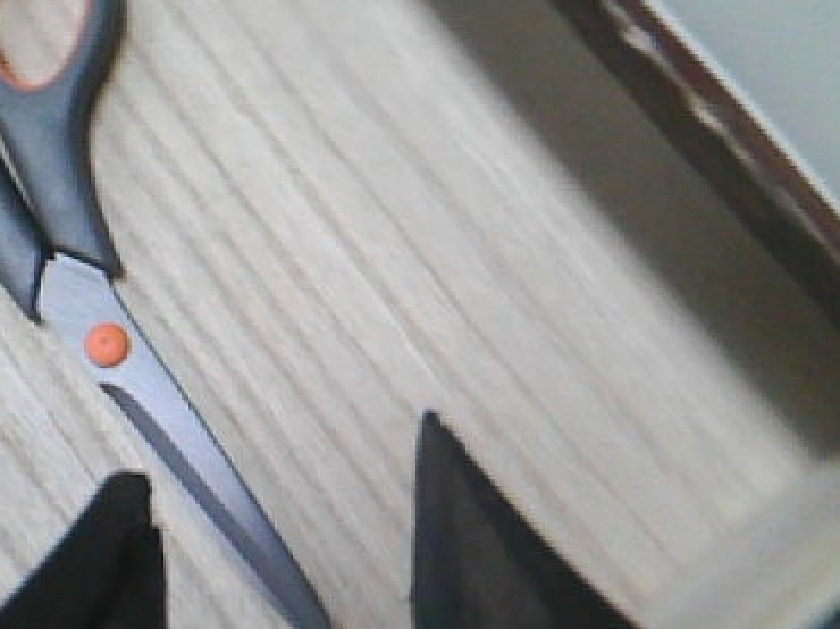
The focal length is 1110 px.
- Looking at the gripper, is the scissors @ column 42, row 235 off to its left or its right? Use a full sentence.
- Relative to the gripper, the scissors @ column 42, row 235 is on the left.
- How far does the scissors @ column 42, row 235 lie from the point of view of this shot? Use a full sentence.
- The camera is separated from the scissors @ column 42, row 235 by 253 millimeters.
